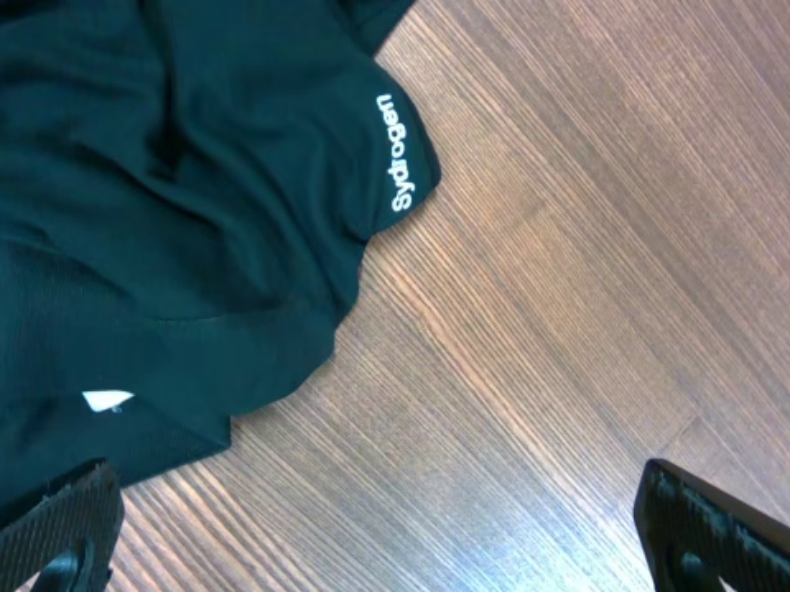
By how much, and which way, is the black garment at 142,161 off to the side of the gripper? To line the gripper up with the black garment at 142,161, it needs to move 9cm to the left.
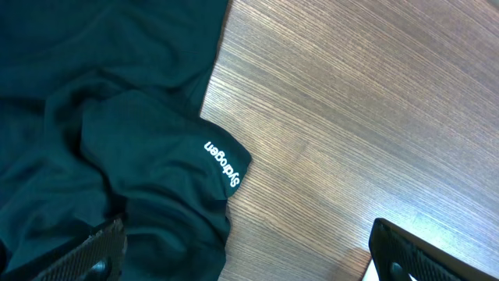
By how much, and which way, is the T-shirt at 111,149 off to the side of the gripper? To line the gripper up with the T-shirt at 111,149, it needs to move 11cm to the left.
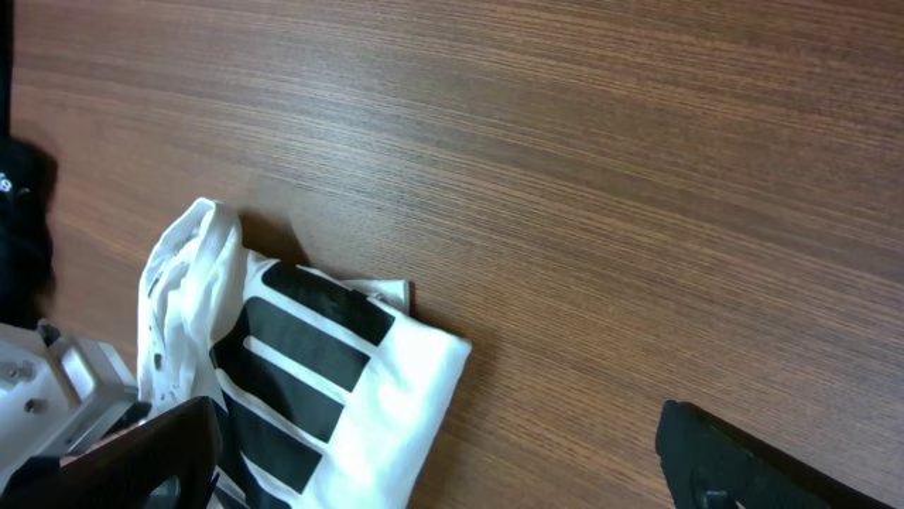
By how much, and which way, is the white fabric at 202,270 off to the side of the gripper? To line the gripper up with the white fabric at 202,270, it needs to move 15cm to the left.
